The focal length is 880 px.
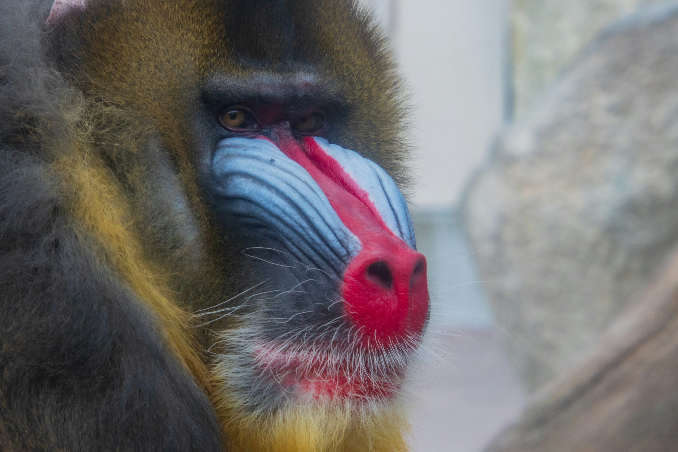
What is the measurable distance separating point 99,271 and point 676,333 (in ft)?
9.04

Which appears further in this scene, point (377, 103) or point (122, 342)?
point (377, 103)

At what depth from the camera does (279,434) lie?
1.63 m

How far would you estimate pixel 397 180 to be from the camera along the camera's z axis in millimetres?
2180

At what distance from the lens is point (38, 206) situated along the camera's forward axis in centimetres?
141

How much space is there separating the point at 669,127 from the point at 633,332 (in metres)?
2.24

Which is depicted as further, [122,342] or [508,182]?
[508,182]

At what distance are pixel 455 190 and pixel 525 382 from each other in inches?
146

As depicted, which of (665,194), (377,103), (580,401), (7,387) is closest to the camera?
(7,387)

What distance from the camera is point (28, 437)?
137 cm

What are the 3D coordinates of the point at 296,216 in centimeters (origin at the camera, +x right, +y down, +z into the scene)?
(-8, -2, 163)

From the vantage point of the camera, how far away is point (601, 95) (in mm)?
5578

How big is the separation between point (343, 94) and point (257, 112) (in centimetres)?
24

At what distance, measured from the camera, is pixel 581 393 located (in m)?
3.52

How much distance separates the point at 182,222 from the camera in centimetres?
163

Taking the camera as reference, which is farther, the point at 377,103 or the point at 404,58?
the point at 404,58

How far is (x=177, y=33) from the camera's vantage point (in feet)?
5.68

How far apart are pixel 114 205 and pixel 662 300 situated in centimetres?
272

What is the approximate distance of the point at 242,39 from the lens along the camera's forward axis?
1.78m

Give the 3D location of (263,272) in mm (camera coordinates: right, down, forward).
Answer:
(-143, 89, 1657)

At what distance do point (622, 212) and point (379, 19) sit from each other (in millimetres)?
3646

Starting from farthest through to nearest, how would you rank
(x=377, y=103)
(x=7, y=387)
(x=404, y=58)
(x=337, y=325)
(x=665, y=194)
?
1. (x=404, y=58)
2. (x=665, y=194)
3. (x=377, y=103)
4. (x=337, y=325)
5. (x=7, y=387)

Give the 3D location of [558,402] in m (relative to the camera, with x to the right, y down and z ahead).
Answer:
(0.86, 0.69, 3.49)
